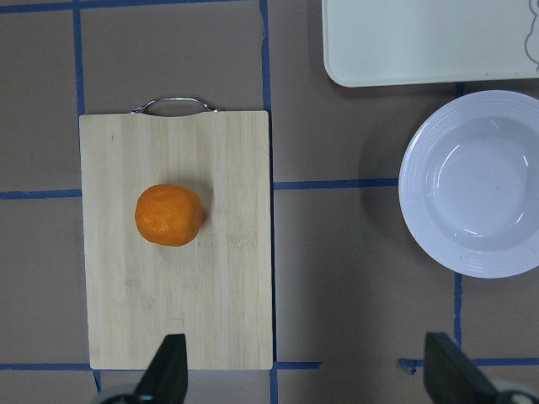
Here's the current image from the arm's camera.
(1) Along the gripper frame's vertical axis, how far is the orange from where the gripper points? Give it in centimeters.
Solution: Up 2 cm
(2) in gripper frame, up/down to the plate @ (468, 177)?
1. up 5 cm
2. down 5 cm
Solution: 1. up 5 cm
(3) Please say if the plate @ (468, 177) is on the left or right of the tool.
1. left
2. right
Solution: 2. right
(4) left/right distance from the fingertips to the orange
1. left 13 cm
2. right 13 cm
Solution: 1. left 13 cm
